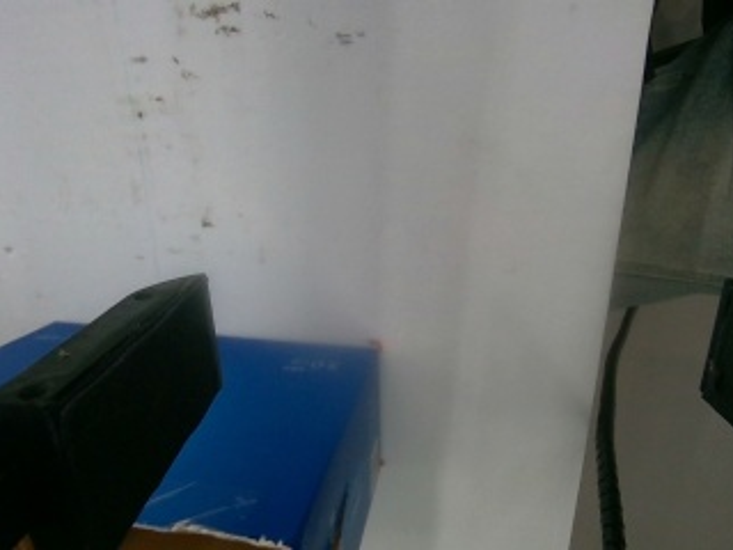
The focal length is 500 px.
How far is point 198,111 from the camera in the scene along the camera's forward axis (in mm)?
311

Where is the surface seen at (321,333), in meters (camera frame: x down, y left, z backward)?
(0.040, 0.029, -0.342)

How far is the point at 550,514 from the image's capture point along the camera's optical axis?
35.4 centimetres

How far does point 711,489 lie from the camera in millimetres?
1046

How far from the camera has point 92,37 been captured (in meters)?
0.311

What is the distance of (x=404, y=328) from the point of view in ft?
1.077

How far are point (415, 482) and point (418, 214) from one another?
20.2 centimetres

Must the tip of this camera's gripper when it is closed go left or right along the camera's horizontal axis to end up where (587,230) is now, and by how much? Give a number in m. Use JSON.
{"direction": "right", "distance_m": 0.111}

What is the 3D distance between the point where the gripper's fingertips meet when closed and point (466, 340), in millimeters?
218

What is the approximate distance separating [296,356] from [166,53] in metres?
0.199

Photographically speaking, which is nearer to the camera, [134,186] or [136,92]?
[136,92]

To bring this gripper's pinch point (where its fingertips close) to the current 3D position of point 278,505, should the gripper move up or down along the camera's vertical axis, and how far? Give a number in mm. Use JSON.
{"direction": "down", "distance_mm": 89}

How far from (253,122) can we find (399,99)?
90 millimetres

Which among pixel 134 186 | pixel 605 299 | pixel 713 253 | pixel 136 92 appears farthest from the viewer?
pixel 713 253

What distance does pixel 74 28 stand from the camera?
31.2 cm

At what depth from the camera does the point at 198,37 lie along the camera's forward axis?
29.7 cm

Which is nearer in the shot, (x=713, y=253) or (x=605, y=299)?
(x=605, y=299)

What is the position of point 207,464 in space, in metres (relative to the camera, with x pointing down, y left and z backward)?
(0.088, 0.073, -0.236)

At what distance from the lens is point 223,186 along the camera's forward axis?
323 millimetres

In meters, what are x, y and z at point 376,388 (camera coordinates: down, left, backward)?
(0.076, -0.008, -0.336)

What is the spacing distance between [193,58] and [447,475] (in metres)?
0.323

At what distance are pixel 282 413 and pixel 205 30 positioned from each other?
222mm

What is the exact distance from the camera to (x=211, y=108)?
30.9 centimetres

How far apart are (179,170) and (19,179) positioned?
0.118 m

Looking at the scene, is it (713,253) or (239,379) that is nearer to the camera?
(239,379)

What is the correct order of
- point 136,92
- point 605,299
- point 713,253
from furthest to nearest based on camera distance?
point 713,253 → point 136,92 → point 605,299

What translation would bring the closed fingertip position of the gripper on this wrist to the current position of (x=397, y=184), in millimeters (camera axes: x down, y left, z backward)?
(-62, 1, -187)
